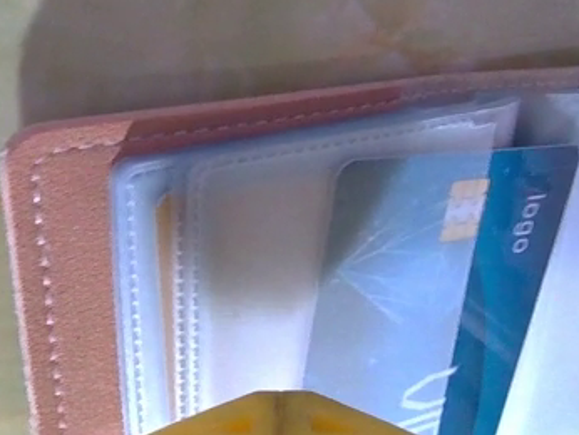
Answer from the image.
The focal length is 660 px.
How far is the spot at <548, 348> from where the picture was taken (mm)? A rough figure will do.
141 mm.

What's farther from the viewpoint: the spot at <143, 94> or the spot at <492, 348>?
The spot at <492, 348>.

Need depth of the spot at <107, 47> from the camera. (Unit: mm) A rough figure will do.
80 mm.

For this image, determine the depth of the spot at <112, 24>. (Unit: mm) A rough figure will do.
79 mm.

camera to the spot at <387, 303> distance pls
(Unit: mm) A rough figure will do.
110 mm.

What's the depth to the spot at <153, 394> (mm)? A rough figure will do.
94 mm.

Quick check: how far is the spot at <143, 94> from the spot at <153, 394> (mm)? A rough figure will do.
42 mm.

